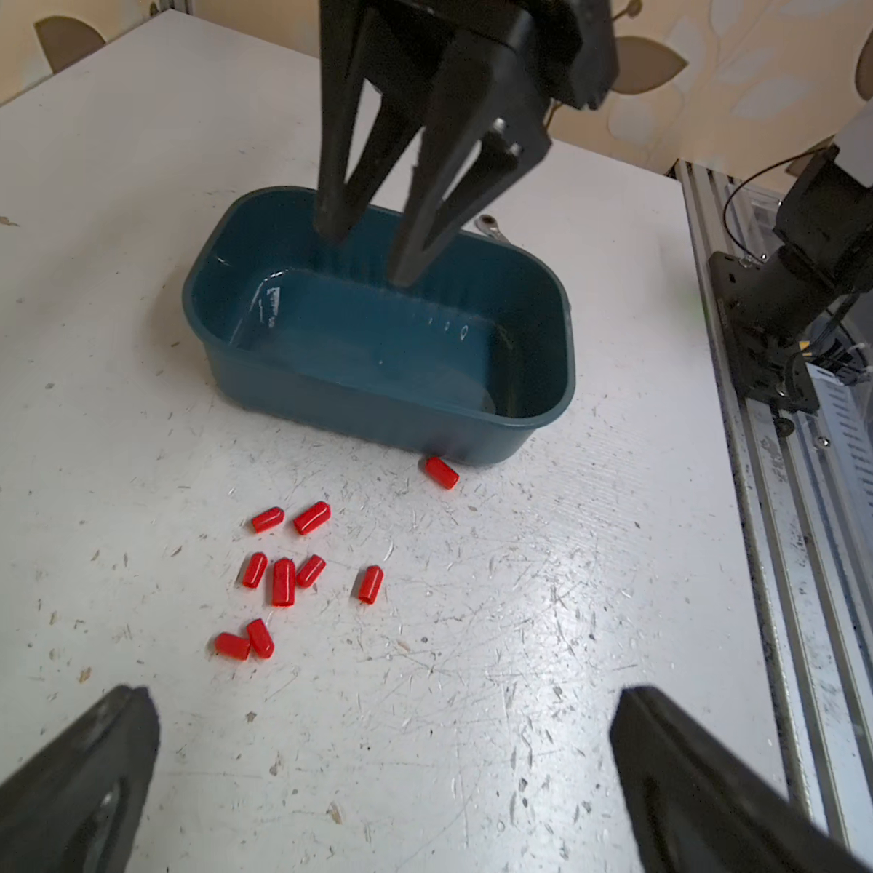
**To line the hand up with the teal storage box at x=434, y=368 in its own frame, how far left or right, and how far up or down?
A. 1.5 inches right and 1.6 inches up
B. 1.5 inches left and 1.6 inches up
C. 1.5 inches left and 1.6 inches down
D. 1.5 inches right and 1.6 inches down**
D. 1.5 inches right and 1.6 inches down

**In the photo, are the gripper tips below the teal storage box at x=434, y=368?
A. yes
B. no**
A. yes

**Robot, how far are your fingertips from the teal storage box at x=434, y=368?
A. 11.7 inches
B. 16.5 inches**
A. 11.7 inches

